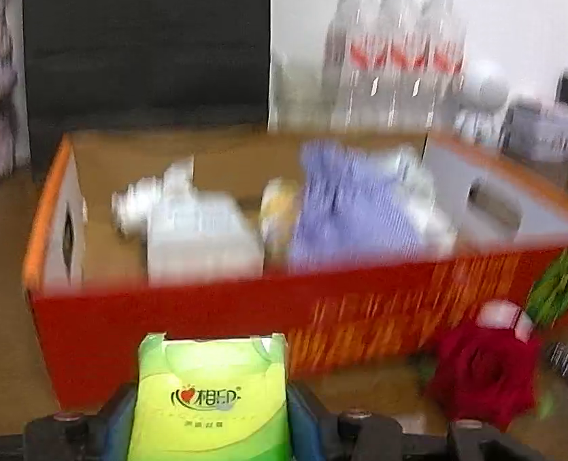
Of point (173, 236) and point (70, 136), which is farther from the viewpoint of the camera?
point (70, 136)

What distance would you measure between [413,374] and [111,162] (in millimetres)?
277

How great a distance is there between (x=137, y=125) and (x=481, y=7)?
0.55 metres

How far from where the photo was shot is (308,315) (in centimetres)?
22.3

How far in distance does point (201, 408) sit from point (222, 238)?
16.6cm

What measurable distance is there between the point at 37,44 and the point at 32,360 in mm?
339

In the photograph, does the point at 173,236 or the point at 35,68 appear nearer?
the point at 173,236

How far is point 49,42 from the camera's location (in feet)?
1.45

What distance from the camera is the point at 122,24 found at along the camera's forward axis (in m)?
0.46

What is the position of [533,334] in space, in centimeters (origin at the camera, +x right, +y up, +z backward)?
(16.2, -6.3, -29.5)

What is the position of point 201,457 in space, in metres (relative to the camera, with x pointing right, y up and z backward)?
(-0.020, -0.059, -0.122)

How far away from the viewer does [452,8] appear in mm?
638

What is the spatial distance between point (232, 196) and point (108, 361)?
247 millimetres

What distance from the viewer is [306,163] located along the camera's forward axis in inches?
12.01

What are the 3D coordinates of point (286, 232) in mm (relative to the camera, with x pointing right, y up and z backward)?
(1, -1, -302)

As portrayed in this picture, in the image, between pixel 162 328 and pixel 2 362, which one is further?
pixel 2 362

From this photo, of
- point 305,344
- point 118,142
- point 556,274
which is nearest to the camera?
point 305,344

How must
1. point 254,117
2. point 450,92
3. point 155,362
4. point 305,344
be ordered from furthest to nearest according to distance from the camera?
point 450,92
point 254,117
point 305,344
point 155,362

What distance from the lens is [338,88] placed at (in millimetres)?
630

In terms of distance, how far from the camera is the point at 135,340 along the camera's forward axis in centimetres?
20.1

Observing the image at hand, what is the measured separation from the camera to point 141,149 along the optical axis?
0.39 m

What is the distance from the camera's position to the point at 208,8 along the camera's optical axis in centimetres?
47.7

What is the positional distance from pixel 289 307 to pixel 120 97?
0.36 meters
